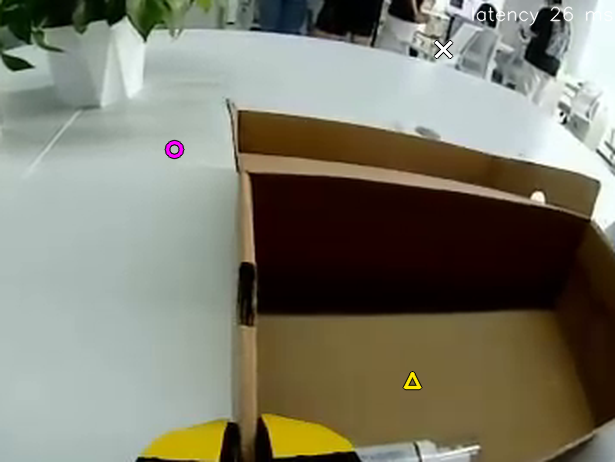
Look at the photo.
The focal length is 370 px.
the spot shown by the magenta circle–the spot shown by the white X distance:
2639 mm
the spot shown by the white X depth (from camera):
2349 mm
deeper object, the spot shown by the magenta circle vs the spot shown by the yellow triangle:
The spot shown by the magenta circle
